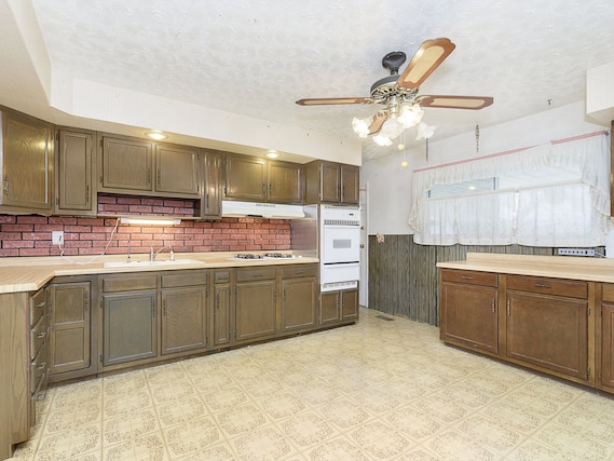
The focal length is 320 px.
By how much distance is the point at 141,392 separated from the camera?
236 centimetres

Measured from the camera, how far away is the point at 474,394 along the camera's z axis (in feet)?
7.96

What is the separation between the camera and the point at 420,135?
7.59 ft

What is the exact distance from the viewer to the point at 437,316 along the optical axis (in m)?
4.24

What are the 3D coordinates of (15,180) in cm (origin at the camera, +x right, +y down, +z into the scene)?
(-228, -39, 236)

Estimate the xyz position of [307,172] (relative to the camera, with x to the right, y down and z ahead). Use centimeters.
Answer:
(-1, -76, 412)

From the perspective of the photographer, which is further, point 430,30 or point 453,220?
point 453,220

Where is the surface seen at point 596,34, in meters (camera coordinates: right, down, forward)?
(1.84, -1.26, 2.10)

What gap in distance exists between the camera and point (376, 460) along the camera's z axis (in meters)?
1.68

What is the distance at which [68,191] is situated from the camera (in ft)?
8.85

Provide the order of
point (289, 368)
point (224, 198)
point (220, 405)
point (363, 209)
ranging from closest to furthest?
1. point (220, 405)
2. point (289, 368)
3. point (224, 198)
4. point (363, 209)

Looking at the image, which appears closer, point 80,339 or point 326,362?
point 80,339

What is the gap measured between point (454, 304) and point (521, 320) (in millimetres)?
622

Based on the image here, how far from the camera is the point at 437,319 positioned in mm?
4237

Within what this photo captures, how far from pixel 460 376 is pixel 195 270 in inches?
100

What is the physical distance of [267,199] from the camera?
3810 millimetres

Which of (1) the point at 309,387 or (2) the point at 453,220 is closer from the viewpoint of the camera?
(1) the point at 309,387

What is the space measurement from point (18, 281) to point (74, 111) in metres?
1.43

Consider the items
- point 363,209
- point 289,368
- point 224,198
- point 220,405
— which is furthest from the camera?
point 363,209

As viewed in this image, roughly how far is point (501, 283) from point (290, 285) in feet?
6.92

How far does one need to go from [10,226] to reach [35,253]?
30 cm

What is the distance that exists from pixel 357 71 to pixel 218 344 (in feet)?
9.22

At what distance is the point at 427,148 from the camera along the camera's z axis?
4406 millimetres
